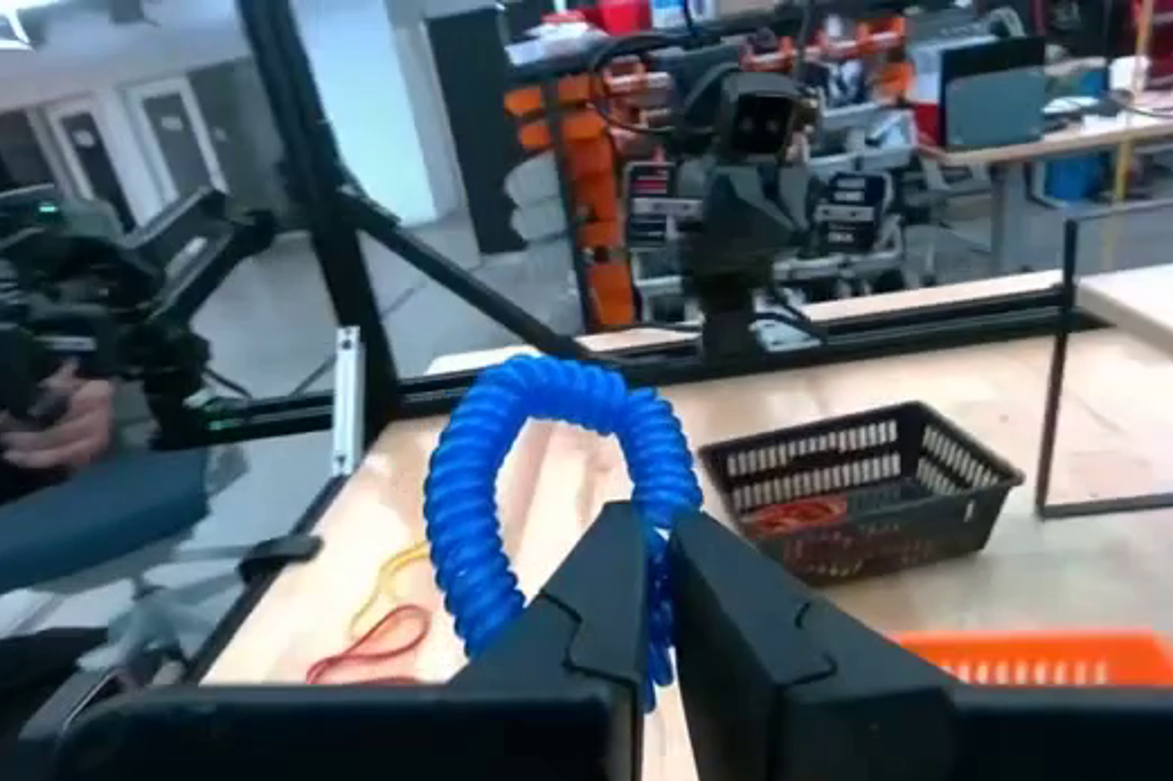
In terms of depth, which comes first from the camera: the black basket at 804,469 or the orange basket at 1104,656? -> Depth-wise, of the black basket at 804,469 and the orange basket at 1104,656, the nearer is the orange basket.
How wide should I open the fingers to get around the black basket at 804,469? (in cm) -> From the image, the width of the black basket at 804,469 is estimated at 15.6 cm.
